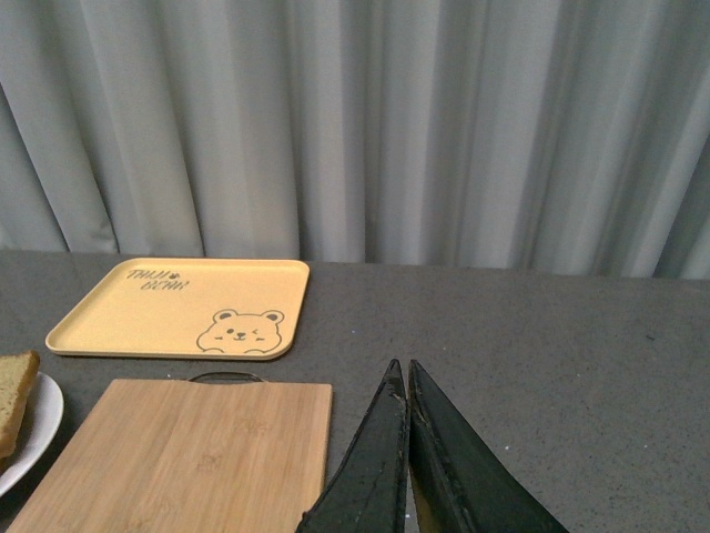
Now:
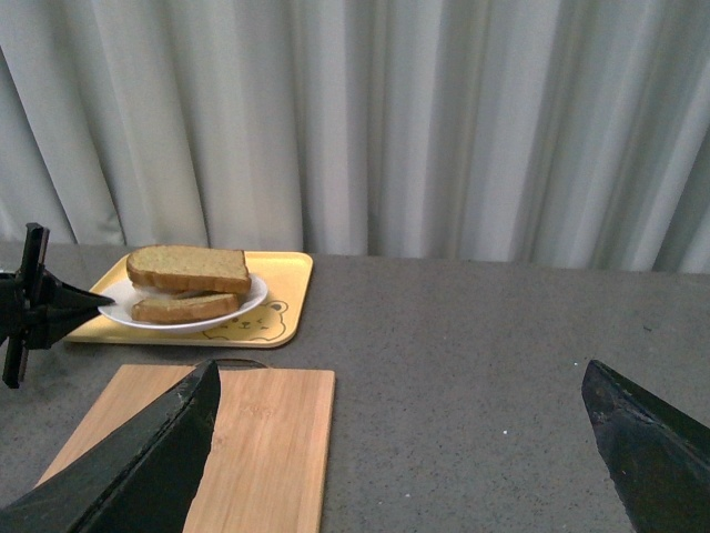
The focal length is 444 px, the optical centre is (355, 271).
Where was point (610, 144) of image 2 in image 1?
[611, 150]
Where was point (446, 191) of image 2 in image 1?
[444, 197]
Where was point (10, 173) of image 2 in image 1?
[0, 181]
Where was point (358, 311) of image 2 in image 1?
[356, 321]
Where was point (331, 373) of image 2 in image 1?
[328, 387]
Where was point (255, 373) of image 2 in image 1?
[250, 388]
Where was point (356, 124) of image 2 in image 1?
[353, 130]
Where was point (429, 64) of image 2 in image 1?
[427, 69]
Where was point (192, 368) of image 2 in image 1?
[185, 382]
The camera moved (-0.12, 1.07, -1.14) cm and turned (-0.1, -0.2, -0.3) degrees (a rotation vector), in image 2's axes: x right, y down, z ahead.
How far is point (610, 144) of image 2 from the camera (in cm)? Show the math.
Match in image 1: (611, 150)
Lens distortion: small
Without the rotation = (611, 150) rotated by (0.1, 0.2, 0.3) degrees = (614, 150)
Disparity in y = 150 - 144 = 6 px, too small to triangulate
Depth ≈ 61.8 cm
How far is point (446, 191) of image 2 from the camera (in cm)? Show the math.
Match in image 1: (444, 197)
Lens distortion: small
Without the rotation = (444, 197) rotated by (0.1, 0.2, 0.3) degrees = (446, 197)
Disparity in y = 197 - 191 = 6 px, too small to triangulate
Depth ≈ 70.7 cm
